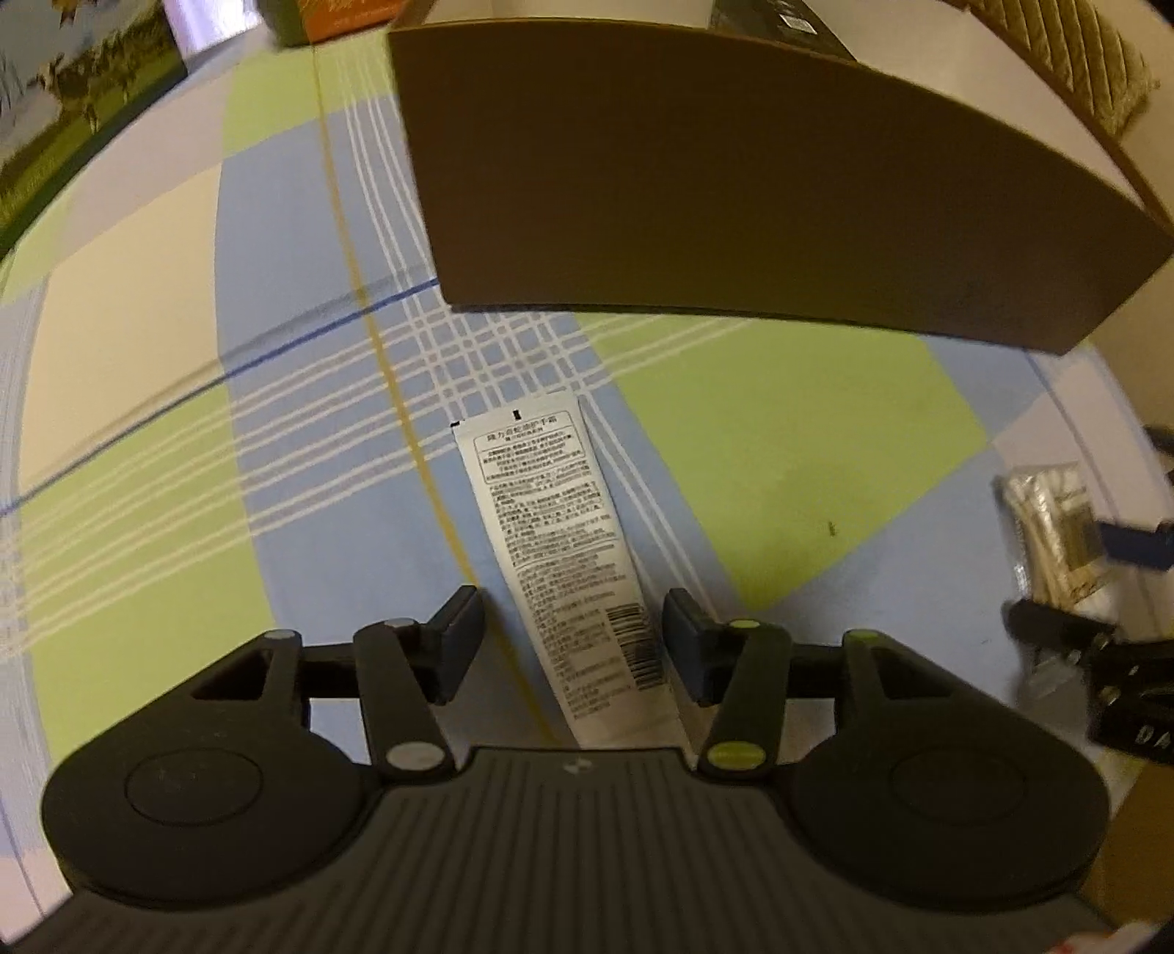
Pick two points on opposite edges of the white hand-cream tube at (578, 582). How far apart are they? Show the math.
Actual size ≈ 3.9 cm
Edge pixels: (516, 604), (633, 563)
Apparent size = sqrt((633 - 516)^2 + (604 - 563)^2) = 124 px
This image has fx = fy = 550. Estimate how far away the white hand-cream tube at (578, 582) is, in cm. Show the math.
Distance = focal length * actual size / apparent size = 550 * 3.9 / 124 = 17.3 cm
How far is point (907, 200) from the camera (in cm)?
14.1
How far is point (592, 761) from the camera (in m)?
0.060
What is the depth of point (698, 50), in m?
0.102
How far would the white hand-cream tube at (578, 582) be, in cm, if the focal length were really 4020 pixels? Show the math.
Distance = focal length * actual size / apparent size = 4020 * 3.9 / 124 = 126.4 cm
